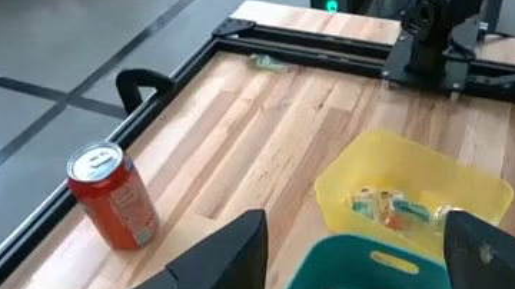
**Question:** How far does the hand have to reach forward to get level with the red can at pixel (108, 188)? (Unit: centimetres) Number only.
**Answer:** 32.2

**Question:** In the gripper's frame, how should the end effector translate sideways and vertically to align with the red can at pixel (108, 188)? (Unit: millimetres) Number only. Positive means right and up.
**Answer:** -221, -133

